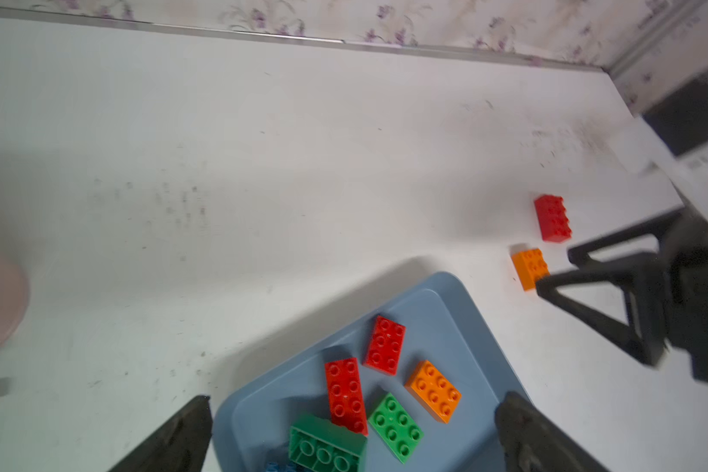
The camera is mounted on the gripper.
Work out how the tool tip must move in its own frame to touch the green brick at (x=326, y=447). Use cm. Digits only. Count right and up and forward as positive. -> -2.6, -16.0, 7.9
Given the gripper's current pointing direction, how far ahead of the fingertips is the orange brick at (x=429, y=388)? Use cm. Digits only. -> 13.6
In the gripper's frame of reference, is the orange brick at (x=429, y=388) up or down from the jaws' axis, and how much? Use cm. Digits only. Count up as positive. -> -16.6
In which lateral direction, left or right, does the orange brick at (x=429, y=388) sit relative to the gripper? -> right
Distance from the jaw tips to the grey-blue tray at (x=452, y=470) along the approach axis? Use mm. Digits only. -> 101
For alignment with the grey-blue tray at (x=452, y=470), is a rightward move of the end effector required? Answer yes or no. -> yes
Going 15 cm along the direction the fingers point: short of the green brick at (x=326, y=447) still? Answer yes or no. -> no
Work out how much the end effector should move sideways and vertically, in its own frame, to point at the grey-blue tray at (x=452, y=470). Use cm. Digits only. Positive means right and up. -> 9.6, -23.5
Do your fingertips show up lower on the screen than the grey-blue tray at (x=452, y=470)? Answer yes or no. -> no
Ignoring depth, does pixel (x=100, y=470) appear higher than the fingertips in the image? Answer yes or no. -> no
